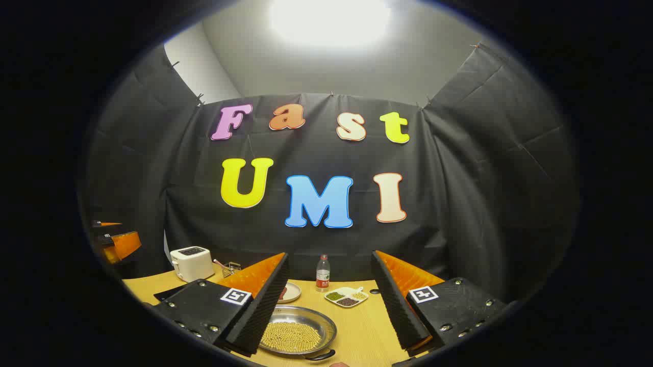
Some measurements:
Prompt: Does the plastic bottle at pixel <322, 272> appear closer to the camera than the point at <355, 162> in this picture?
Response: yes

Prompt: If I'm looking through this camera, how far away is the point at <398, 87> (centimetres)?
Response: 201.7

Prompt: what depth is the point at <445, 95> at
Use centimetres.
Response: 78.2

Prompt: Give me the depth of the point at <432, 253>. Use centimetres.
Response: 70.6

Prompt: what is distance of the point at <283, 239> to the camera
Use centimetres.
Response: 79.7

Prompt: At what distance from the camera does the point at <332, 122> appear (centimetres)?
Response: 98.1

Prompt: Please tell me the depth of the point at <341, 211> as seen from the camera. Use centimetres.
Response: 83.5

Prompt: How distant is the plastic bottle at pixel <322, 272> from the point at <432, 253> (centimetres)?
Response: 61.2

